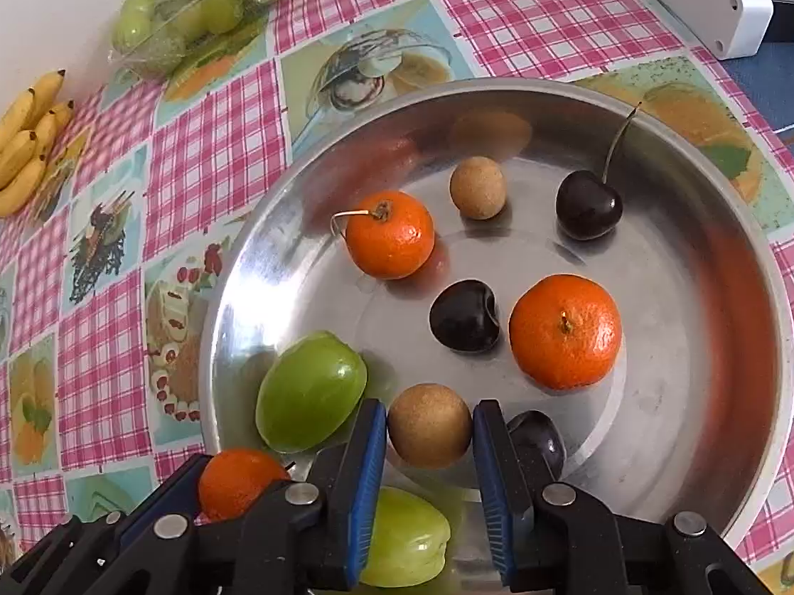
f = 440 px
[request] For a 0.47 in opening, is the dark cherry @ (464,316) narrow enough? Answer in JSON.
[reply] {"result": false}
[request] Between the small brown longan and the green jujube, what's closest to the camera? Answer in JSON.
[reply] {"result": "small brown longan"}
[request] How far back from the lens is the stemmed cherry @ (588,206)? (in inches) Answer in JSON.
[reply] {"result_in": 6.3}
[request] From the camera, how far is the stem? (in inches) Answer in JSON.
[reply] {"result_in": 6.6}
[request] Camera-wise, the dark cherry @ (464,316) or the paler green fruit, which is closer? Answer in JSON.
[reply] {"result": "paler green fruit"}
